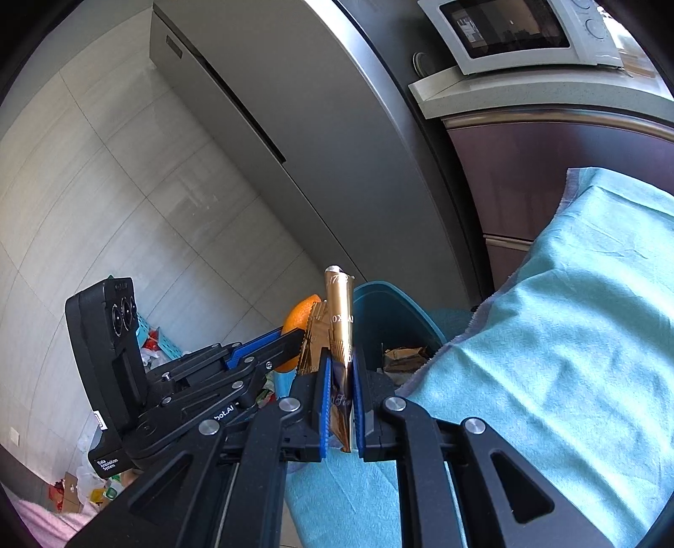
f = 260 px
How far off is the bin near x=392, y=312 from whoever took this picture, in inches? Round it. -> approximately 13 in
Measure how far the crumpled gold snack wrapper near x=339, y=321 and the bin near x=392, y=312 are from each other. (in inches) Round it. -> approximately 9 in
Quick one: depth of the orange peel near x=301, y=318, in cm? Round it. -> approximately 20 cm
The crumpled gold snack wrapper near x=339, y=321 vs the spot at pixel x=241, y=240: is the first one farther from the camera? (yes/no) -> no
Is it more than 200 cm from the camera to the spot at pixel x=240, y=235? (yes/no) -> no
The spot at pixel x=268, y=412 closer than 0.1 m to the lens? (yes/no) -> yes
